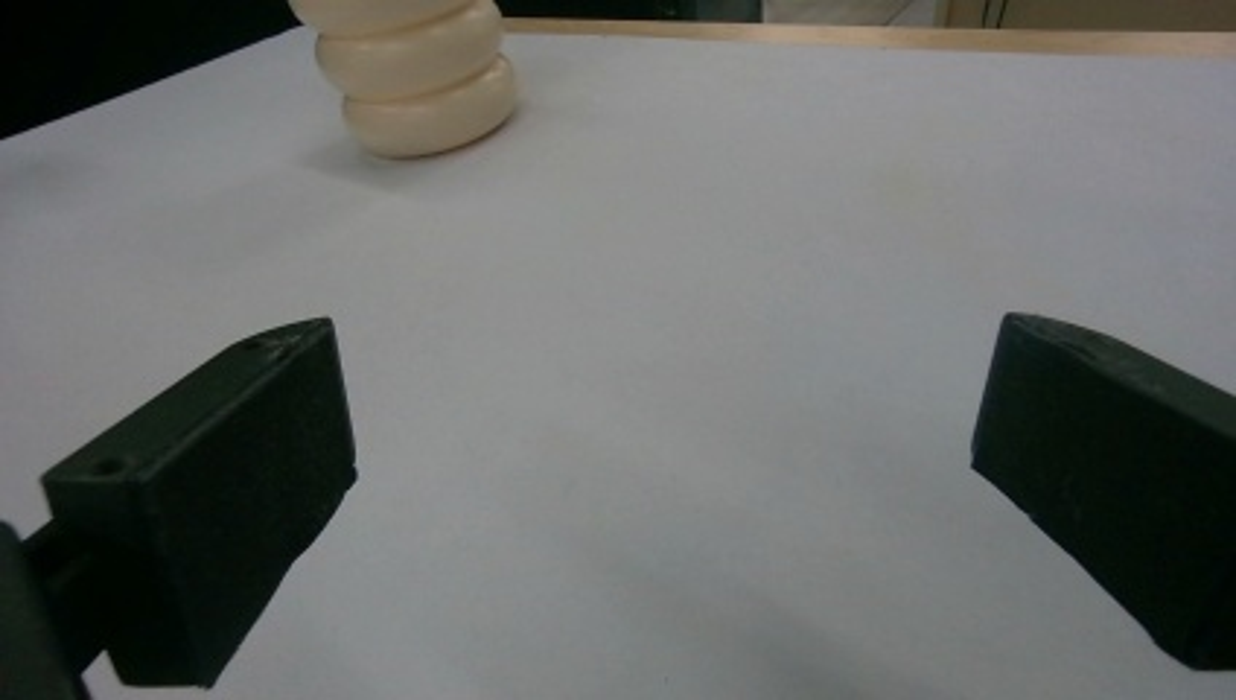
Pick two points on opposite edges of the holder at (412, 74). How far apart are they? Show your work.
Real span ~ 9.7 cm
Edges: (327, 78), (514, 78)
Span in pixels = 514 - 327 = 187 px
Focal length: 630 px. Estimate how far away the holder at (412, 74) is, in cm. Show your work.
Distance = focal length * real span / span in pixels = 630 * 9.7 / 187 = 32.7 cm
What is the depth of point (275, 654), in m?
0.145
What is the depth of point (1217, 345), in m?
0.166
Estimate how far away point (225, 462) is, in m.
0.064
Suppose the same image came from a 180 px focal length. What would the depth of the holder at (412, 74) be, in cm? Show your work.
Distance = focal length * real span / span in pixels = 180 * 9.7 / 187 = 9.3 cm
